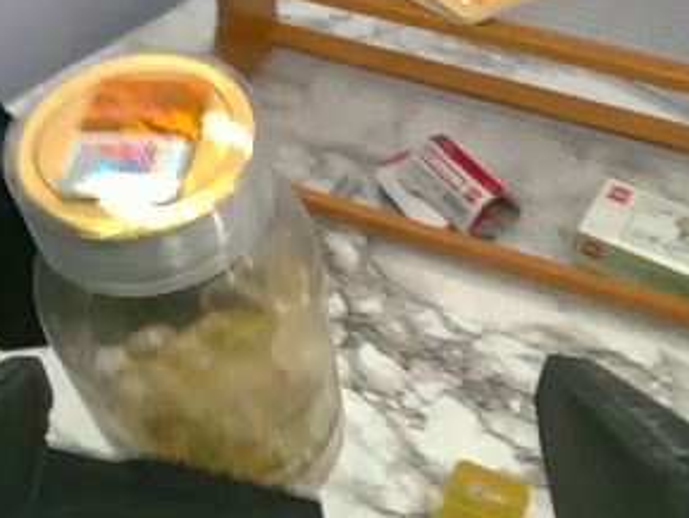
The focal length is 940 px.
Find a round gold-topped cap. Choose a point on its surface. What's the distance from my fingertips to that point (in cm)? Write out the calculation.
Where the fingertips would meet: pixel (290, 375), depth ≈ 14.9 cm
Round gold-topped cap: pixel (141, 142), depth ≈ 13.8 cm
Ahead = object depth − fingertip depth = 13.8 − 14.9 = -1.1 cm
Right of the fingertips ≈ -2.1 cm
Down from the fingertips ≈ -3.6 cm
Distance = √(ahead² + right² + down²) = √((-1.1)² + (-2.1)² + (-3.6)²) = 4.3 cm
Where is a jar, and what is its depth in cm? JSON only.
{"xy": [177, 278], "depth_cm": 13.8}
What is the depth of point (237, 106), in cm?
14.4
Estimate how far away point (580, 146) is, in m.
0.695
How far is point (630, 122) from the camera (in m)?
0.689
